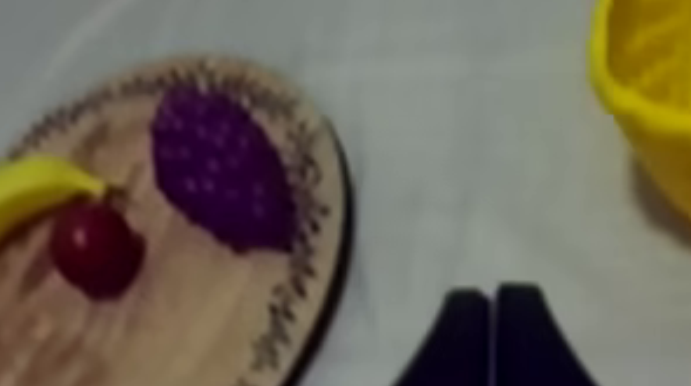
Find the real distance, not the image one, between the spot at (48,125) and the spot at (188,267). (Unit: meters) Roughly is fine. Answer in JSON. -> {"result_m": 0.18}
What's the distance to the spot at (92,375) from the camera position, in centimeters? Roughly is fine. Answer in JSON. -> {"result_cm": 46}
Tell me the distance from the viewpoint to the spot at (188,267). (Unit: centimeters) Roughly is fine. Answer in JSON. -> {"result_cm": 48}
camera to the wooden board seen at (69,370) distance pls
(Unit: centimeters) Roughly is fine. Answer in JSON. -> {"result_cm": 47}
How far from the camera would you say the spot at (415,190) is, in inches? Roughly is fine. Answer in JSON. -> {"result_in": 18}
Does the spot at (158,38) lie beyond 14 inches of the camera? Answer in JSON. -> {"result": true}
